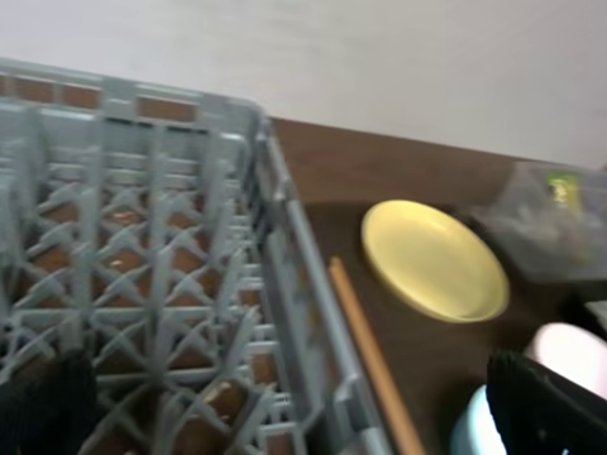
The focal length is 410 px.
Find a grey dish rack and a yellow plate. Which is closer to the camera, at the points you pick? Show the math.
Grey dish rack: at (95, 229), depth ≈ 36.2 cm
Yellow plate: at (434, 263), depth ≈ 50.6 cm
Comparison: 36.2 < 50.6
Closer to the camera: grey dish rack
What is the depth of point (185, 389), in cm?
29.8
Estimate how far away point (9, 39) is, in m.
0.48
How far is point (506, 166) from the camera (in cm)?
81.1
